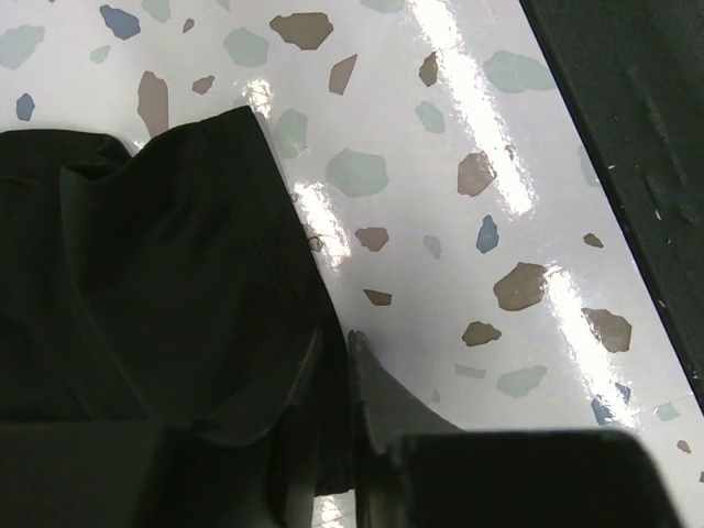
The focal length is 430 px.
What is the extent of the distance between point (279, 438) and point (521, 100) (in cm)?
12.1

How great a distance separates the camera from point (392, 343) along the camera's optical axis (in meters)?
0.150

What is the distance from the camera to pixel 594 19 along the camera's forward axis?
124 mm

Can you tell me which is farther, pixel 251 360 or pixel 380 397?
pixel 251 360

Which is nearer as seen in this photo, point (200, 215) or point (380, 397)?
point (380, 397)

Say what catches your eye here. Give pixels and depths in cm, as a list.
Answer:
- black t-shirt [143, 286]: 14.9 cm
- dark strip [638, 110]: 12.6 cm

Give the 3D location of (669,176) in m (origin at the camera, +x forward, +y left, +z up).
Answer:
(0.127, -0.093, 0.027)

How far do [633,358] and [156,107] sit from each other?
183 millimetres

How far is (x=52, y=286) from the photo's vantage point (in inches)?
6.22

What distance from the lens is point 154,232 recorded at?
0.146 meters

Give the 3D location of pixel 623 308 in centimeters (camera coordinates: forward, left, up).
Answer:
(13.7, -8.5, -1.3)

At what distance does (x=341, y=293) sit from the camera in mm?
150

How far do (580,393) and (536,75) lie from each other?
0.104m

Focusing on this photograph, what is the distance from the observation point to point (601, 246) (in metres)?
0.136

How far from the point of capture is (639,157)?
0.128 m

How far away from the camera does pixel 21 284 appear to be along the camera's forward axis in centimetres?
15.8

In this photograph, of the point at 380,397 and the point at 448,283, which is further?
the point at 448,283

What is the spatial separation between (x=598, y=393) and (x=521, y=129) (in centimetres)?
9.1
